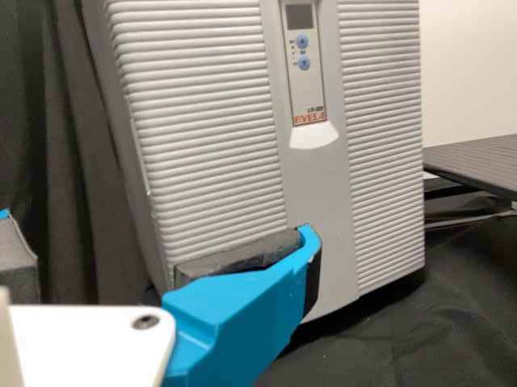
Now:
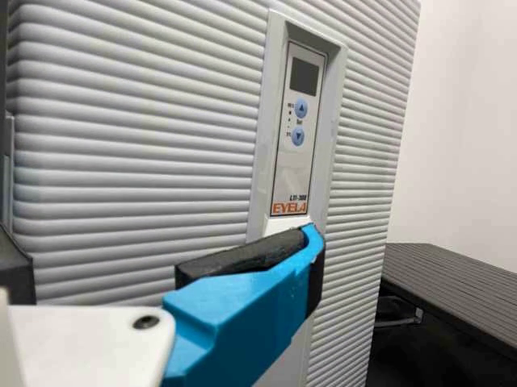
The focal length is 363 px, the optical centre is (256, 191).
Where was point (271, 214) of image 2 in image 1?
[294, 125]
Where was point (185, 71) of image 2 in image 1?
[207, 43]
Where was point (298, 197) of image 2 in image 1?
[315, 109]
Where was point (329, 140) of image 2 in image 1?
[334, 56]
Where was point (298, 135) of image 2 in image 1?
[304, 62]
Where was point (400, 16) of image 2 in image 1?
out of view
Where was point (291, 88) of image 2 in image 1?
[289, 29]
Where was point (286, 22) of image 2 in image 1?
out of view
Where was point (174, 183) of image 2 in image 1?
[217, 115]
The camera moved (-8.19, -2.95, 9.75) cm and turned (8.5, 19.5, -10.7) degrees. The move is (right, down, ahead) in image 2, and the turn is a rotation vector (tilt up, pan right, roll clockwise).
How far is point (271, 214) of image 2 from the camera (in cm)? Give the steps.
Same point in image 1: (294, 125)
Lens distortion: small
With the camera's turn undone = (294, 125) rotated by (-8.5, -19.5, 10.7) degrees = (176, 176)
Parallax in x = 176 − 271 = -95 px
Pixels from centre = 176 − 256 = -80 px
Depth = (focal length × move right − pixels from centre × move ahead) ÷ parallax = (363 × (-8.19) − (-80) × 9.75) ÷ (-95) = (-2972.97 − (-780)) ÷ (-95) = -2192.97 ÷ (-95) = 23.1 cm
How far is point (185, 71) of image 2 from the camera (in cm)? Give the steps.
Same point in image 1: (207, 43)
Lens distortion: small
With the camera's turn undone = (207, 43) rotated by (-8.5, -19.5, 10.7) degrees = (103, 73)
Parallax in x = 103 − 185 = -82 px
Pixels from centre = 103 − 256 = -153 px
Depth = (focal length × move right − pixels from centre × move ahead) ÷ parallax = (363 × (-8.19) − (-153) × 9.75) ÷ (-82) = (-2972.97 − (-1491.75)) ÷ (-82) = -1481.22 ÷ (-82) = 18.1 cm
